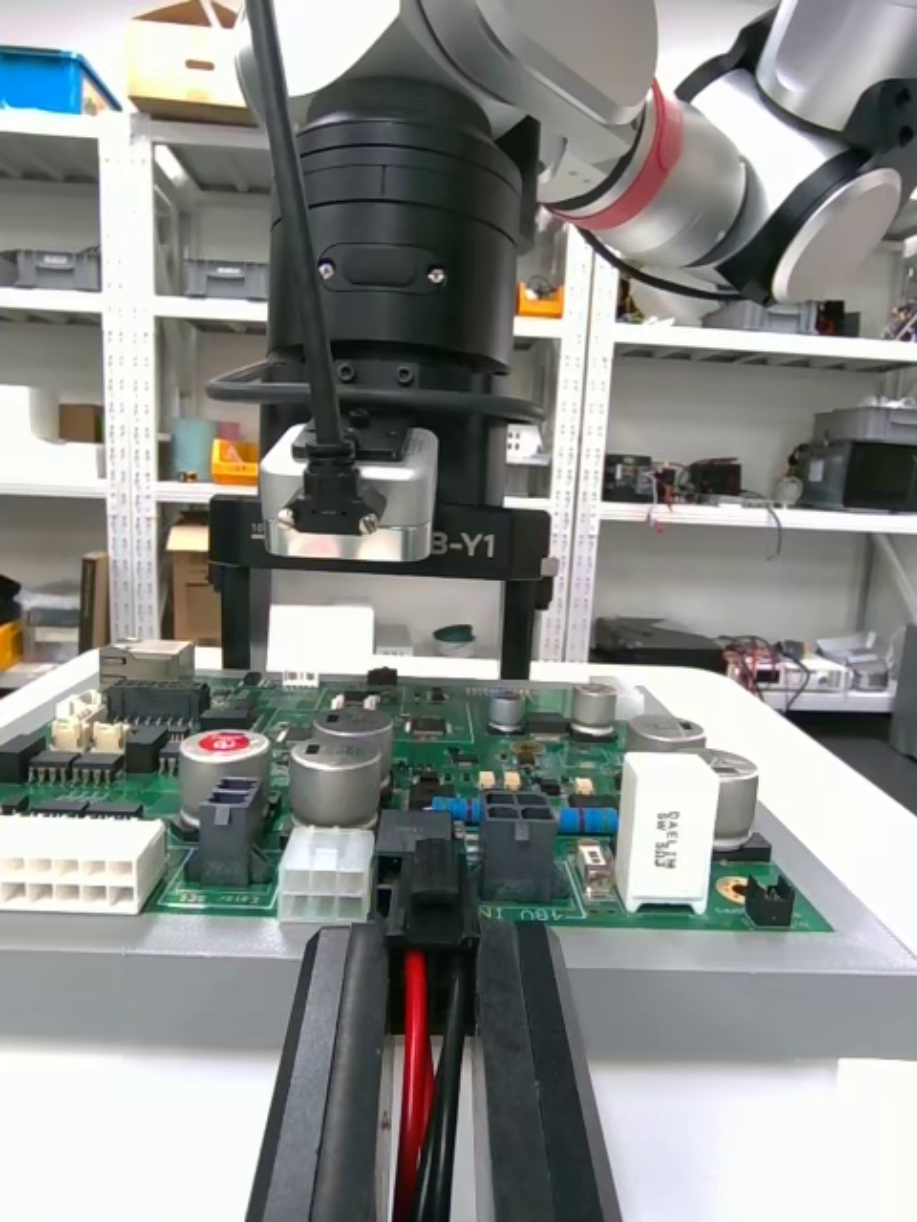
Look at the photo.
* **the white block at (667, 816) end-to-end length:** 2.9 centimetres
* **gripper opening for the white block at (667, 816):** 1.8 centimetres
